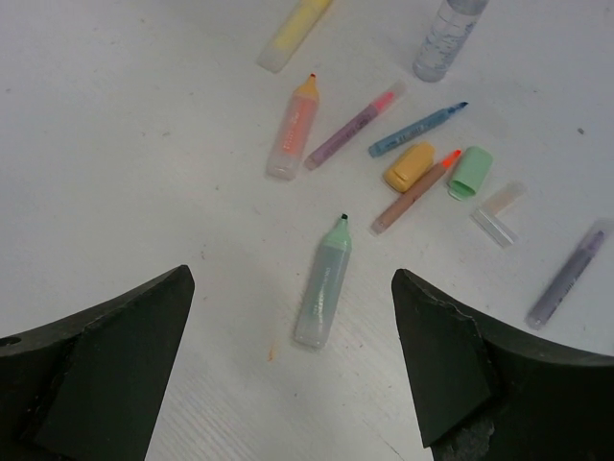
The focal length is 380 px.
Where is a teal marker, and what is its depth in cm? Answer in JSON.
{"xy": [320, 298], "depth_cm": 27.2}
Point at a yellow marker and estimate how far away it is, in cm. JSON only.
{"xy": [291, 34], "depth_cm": 34.0}
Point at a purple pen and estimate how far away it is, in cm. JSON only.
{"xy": [395, 91], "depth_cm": 33.8}
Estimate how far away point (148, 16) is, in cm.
35.2
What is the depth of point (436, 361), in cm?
10.2
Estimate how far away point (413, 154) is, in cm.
30.8
